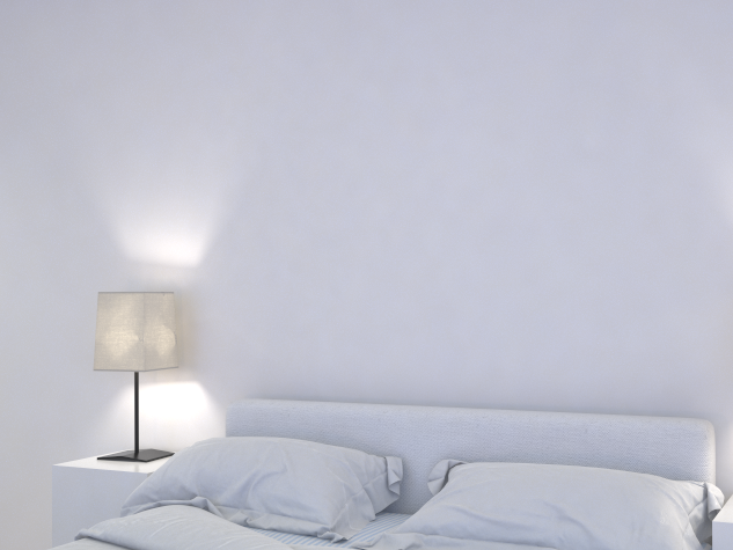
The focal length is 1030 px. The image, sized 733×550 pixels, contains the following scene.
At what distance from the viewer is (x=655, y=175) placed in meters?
2.99

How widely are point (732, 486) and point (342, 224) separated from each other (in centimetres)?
149

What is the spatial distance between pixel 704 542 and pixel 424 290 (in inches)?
45.4

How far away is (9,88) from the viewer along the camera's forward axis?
4168 mm

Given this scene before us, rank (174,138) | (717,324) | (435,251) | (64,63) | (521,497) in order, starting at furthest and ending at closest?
(64,63) → (174,138) → (435,251) → (717,324) → (521,497)

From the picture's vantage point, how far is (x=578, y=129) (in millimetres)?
3096

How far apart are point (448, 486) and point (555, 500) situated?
1.06 ft

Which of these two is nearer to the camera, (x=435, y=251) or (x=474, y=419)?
(x=474, y=419)

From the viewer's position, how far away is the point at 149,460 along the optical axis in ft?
11.6

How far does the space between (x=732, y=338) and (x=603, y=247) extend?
0.46 m

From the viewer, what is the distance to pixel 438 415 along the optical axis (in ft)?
10.2

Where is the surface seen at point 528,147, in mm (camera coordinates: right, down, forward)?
(504, -395, 3168)

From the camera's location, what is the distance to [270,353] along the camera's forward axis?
11.8 ft

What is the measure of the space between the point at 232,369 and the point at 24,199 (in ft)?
3.85

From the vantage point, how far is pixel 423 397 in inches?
131

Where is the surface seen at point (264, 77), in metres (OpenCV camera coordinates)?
(-0.35, -0.69, 3.62)

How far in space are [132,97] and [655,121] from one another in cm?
195

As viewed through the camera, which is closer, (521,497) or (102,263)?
(521,497)

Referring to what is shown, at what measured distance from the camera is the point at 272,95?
3600 mm

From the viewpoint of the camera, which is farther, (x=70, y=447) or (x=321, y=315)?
(x=70, y=447)

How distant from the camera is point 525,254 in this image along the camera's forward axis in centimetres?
317

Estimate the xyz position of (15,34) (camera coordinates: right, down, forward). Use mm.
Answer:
(-1392, -957, 4158)

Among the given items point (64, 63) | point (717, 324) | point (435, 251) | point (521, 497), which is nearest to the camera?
point (521, 497)
